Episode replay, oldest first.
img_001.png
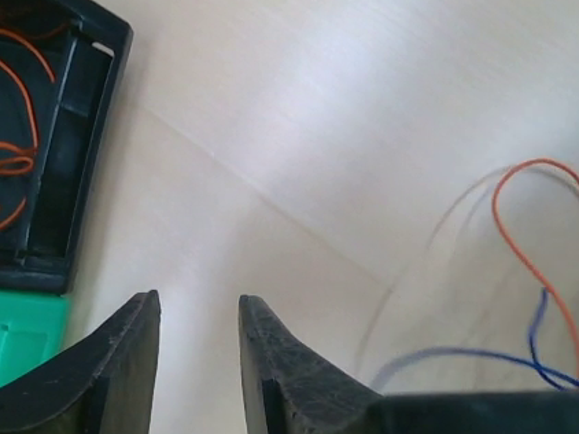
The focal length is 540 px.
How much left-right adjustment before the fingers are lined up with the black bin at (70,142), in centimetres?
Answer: Left: 5.5 centimetres
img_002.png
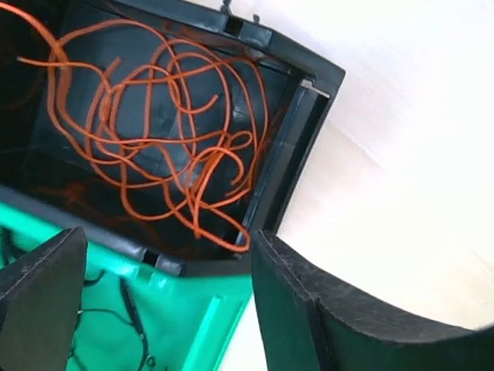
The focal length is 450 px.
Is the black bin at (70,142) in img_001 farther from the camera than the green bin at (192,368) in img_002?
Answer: No
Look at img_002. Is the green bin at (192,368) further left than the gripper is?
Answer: No
